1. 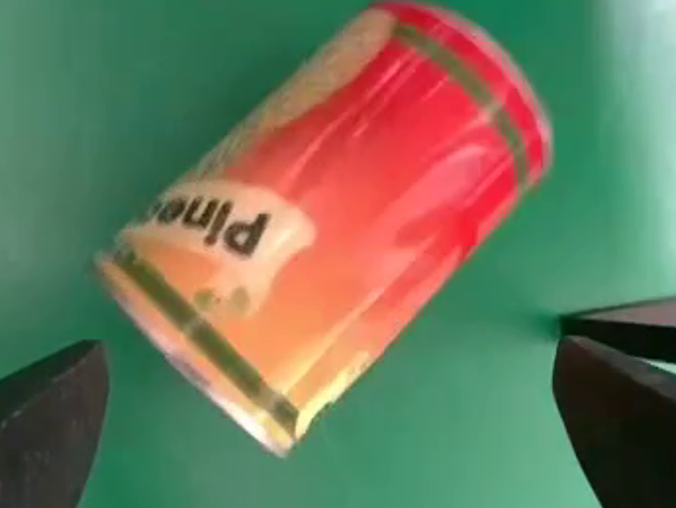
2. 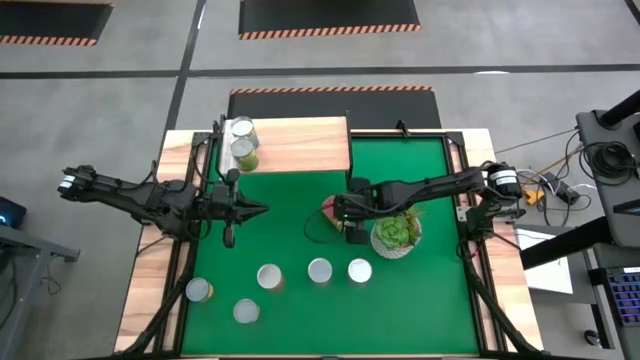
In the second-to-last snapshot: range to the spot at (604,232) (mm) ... 238
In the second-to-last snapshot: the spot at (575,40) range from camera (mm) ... 237
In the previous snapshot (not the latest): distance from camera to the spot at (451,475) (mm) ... 215
